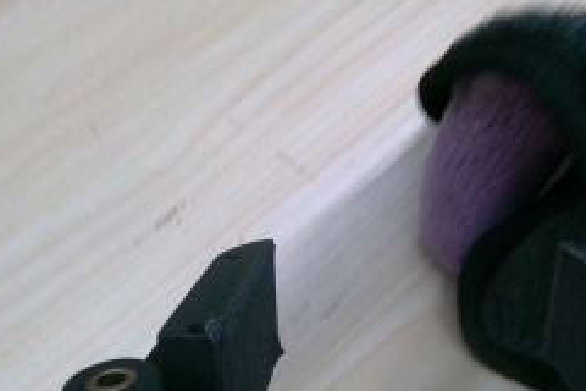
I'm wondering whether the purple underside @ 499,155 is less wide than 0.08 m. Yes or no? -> yes
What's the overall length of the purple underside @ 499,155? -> 50 mm
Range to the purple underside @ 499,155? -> 152 mm
